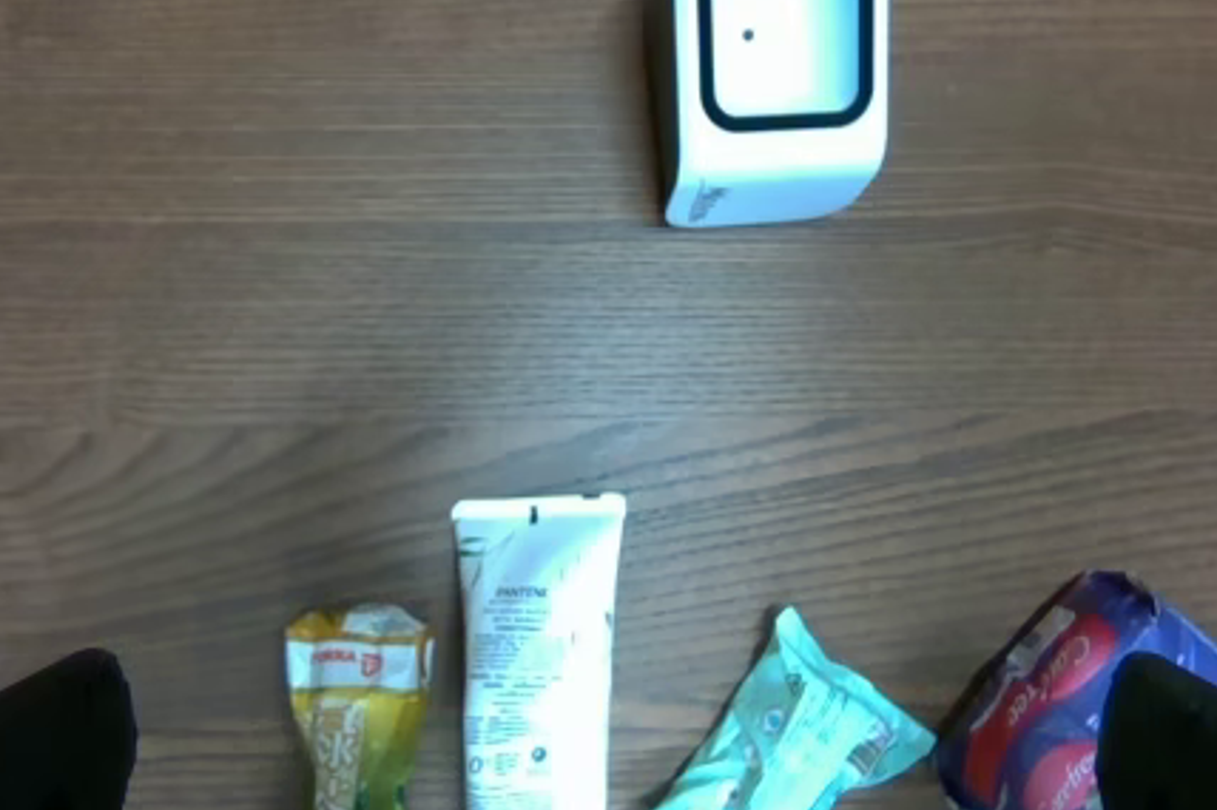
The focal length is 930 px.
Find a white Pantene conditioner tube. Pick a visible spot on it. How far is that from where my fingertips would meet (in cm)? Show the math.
Where the fingertips would meet: pixel (592, 703), depth ≈ 9.5 cm
White Pantene conditioner tube: pixel (535, 544), depth ≈ 37.7 cm
Forward = object depth - fingertip depth = 37.7 - 9.5 = 28.2 cm
Right of the fingertips ≈ -2.6 cm
Down from the fingertips ≈ 3.5 cm
Total distance = √(forward² + right² + down²) = √(28.2² + (-2.6)² + 3.5²) = 28.5 cm
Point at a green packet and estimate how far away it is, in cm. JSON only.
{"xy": [814, 740], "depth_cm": 37.7}
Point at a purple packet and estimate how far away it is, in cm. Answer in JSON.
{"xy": [1016, 743], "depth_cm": 37.3}
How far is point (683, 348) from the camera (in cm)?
42.5
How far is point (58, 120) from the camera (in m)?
0.400
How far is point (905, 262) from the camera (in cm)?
44.5
